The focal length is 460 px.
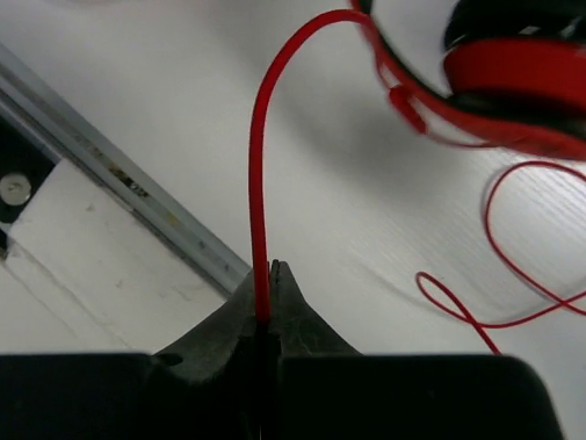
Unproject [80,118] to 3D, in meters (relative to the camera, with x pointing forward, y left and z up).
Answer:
(0.387, 0.182, 0.086)

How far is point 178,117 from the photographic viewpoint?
375mm

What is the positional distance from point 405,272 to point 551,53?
0.213 meters

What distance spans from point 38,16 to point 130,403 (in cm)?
45.4

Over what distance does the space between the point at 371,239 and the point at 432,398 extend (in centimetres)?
33.0

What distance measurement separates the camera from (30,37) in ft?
1.279

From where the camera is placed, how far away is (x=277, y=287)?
11.7 cm

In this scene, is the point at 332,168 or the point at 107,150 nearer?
the point at 332,168

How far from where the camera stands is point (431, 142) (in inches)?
13.65

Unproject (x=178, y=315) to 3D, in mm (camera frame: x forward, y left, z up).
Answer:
(384, 96, -80)

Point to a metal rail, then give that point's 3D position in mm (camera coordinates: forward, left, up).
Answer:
[65,151], at (391, 197, 59)

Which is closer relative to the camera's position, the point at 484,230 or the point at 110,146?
the point at 484,230

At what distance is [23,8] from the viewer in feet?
1.277

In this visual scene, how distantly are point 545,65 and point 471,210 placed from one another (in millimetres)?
186

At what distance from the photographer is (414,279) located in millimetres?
354

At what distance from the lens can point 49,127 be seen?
39.3 centimetres

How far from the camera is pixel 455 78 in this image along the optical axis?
205mm

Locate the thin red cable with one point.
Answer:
[259,151]

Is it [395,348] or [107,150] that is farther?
[107,150]
